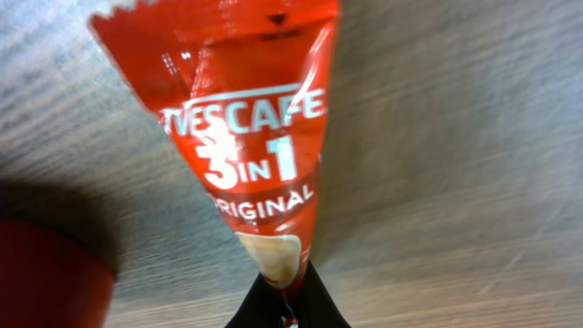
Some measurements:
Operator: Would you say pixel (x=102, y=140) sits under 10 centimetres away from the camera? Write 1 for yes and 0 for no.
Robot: 1
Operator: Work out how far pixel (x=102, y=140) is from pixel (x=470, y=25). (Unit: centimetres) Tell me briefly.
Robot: Measured point to point, pixel (x=102, y=140) and pixel (x=470, y=25) are 8.1 centimetres apart.
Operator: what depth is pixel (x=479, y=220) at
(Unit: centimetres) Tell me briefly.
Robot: The camera sees pixel (x=479, y=220) at a depth of 7.9 centimetres.
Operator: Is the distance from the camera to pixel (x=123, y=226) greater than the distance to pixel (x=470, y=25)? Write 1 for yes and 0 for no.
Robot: 1
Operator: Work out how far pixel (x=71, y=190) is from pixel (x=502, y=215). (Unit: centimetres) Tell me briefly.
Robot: Pixel (x=71, y=190) and pixel (x=502, y=215) sit about 11.7 centimetres from each other.
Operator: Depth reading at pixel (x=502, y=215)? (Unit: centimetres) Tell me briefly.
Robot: Pixel (x=502, y=215) is at a depth of 7.7 centimetres.
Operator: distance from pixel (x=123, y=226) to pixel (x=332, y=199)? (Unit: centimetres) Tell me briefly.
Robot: Straight-line distance, pixel (x=123, y=226) to pixel (x=332, y=199): 6.4 centimetres.
